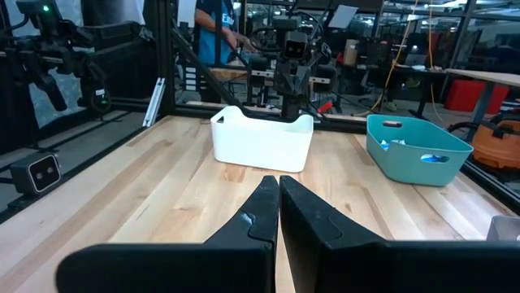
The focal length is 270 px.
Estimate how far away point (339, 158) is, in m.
0.581
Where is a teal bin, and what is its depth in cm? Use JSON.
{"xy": [423, 162], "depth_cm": 46.1}
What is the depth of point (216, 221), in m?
0.357
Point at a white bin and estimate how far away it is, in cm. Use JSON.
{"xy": [255, 142], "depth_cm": 48.5}
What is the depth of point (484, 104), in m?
2.725
